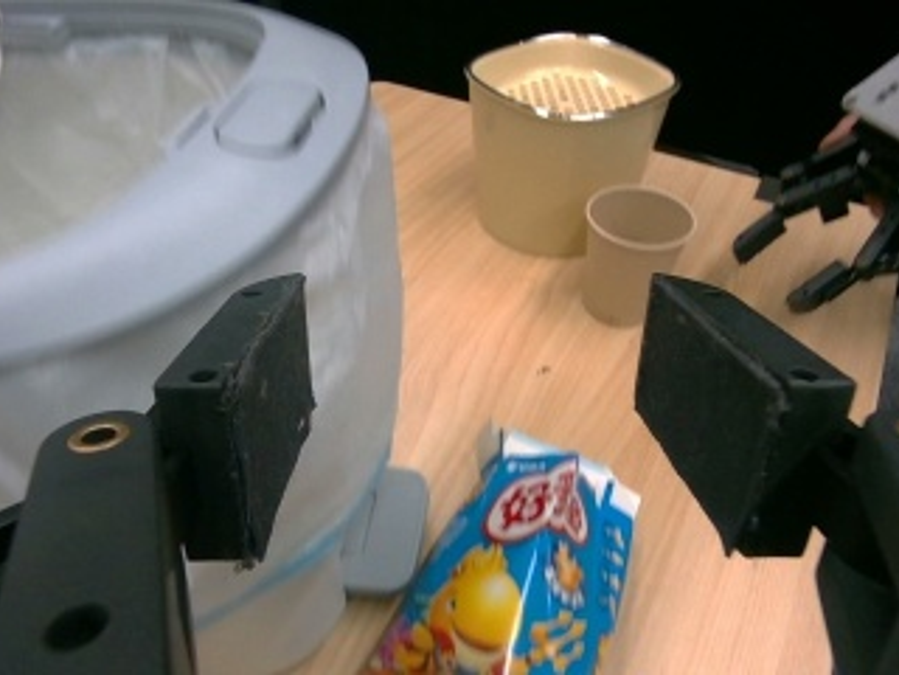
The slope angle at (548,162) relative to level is 87 deg.
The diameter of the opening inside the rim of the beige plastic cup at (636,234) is 0.07 metres.
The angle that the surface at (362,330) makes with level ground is 84 deg.
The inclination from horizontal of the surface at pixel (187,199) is 10 deg.
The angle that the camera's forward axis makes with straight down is 44 deg.
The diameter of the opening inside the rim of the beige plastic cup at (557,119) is 0.14 metres.
